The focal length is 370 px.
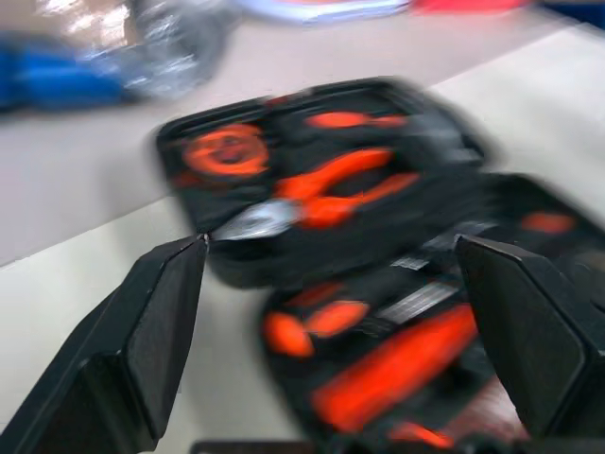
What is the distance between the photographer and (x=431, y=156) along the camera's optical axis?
274mm

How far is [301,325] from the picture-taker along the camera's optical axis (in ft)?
0.564

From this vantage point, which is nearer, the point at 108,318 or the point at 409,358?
the point at 108,318

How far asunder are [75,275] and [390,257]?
0.165 metres

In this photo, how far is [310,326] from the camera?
6.76 inches

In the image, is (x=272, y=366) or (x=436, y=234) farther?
(x=436, y=234)

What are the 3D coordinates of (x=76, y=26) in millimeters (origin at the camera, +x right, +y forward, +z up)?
(-145, 236, 129)

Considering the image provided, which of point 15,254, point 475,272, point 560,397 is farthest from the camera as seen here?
point 15,254

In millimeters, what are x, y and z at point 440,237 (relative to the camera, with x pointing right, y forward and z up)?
(81, 218, -6)

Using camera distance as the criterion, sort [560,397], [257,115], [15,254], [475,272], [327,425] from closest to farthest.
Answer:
[560,397], [475,272], [327,425], [15,254], [257,115]

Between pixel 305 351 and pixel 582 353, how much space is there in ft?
0.391

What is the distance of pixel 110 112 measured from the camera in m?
0.284

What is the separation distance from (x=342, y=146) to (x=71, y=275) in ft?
0.601

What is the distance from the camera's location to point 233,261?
0.197m

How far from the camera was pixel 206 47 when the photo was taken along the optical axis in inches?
10.61

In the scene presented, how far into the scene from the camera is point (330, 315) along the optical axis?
0.176 metres

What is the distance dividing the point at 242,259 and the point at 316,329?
0.180 feet

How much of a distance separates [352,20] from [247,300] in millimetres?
427

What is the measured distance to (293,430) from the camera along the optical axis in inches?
5.99

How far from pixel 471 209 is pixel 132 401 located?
229 mm

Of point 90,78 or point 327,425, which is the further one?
point 90,78

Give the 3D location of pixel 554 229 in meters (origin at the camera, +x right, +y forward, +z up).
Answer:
(0.168, 0.247, -0.001)

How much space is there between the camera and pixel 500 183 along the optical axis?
0.903 ft
